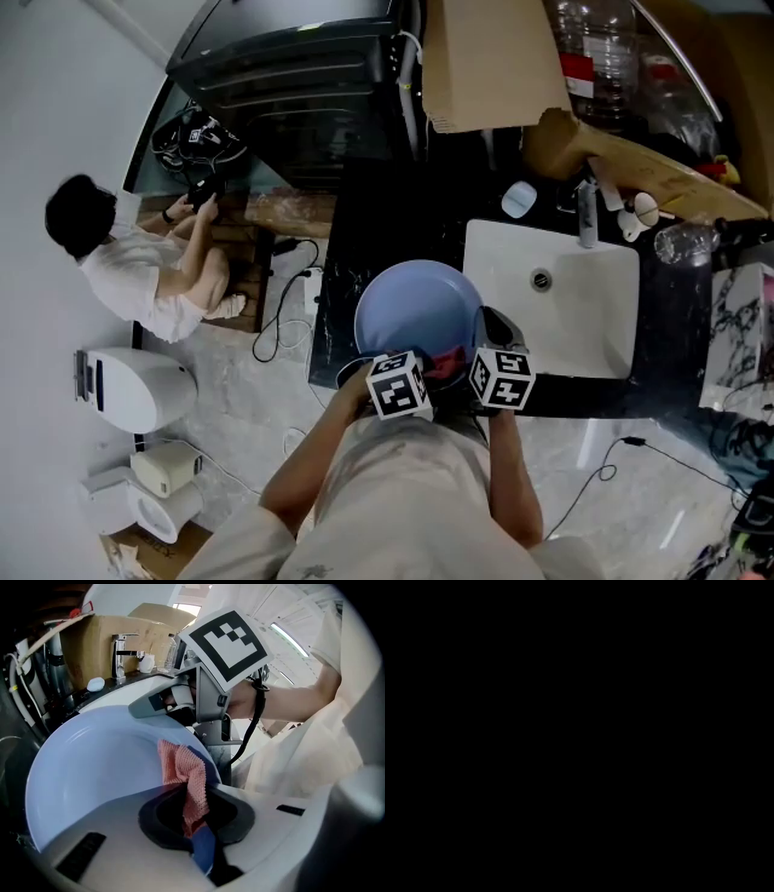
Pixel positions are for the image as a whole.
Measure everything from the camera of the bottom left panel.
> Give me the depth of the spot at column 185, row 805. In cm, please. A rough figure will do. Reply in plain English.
The spot at column 185, row 805 sits 9 centimetres from the camera.
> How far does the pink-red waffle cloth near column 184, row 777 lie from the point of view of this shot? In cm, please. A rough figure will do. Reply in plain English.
Looking through the camera, the pink-red waffle cloth near column 184, row 777 is about 10 centimetres away.
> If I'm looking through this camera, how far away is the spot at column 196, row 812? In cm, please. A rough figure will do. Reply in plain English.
Seen from the camera, the spot at column 196, row 812 lies at a depth of 8 centimetres.
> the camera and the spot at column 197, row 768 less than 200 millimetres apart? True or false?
True.
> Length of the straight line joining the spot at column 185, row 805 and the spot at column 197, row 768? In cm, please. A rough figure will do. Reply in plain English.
A string stretched from the spot at column 185, row 805 to the spot at column 197, row 768 would measure 4 centimetres.
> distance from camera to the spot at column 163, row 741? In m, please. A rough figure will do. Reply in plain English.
The z-distance from the camera to the spot at column 163, row 741 is 0.12 metres.
